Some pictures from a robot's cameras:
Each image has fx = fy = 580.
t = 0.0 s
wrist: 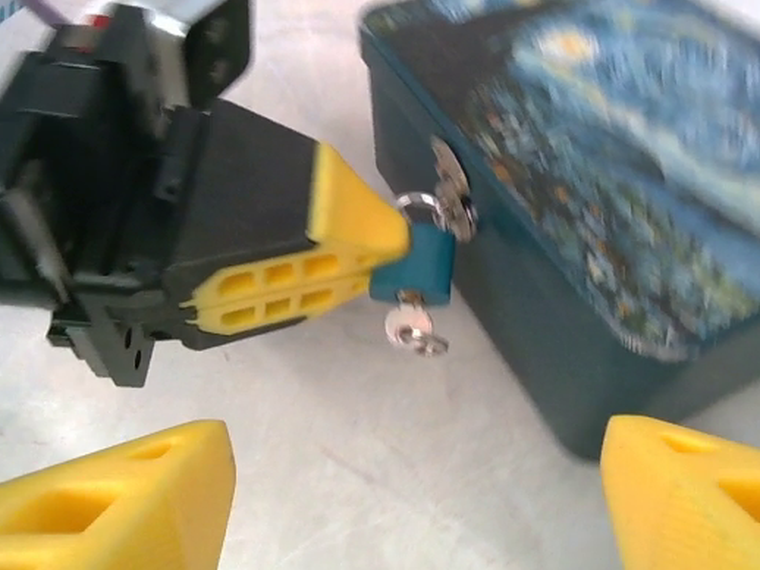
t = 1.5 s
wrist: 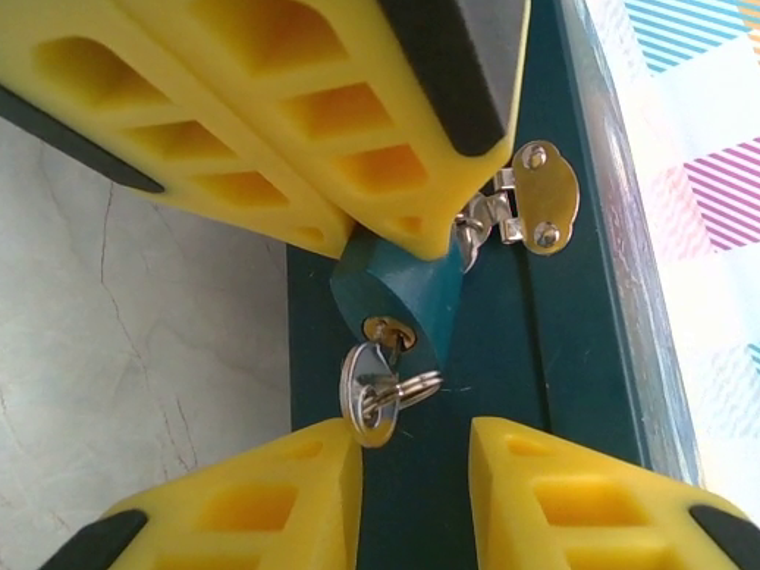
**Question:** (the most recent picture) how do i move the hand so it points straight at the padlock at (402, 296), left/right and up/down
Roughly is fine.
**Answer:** Lining up the fingers on the padlock at (402, 296) means moving them 0 inches to the left and 1 inch up.

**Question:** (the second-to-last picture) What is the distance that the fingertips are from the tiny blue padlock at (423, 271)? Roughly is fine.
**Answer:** Measured from the fingertips, the tiny blue padlock at (423, 271) is 3 inches away.

